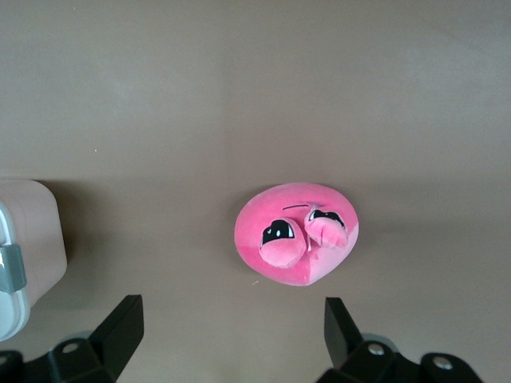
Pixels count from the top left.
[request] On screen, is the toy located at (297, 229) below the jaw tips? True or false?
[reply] False
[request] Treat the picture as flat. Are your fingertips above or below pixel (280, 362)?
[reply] Above
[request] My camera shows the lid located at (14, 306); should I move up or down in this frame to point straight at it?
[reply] Down
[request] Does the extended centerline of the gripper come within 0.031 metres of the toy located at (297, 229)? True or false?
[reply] False
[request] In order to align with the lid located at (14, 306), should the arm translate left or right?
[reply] Left
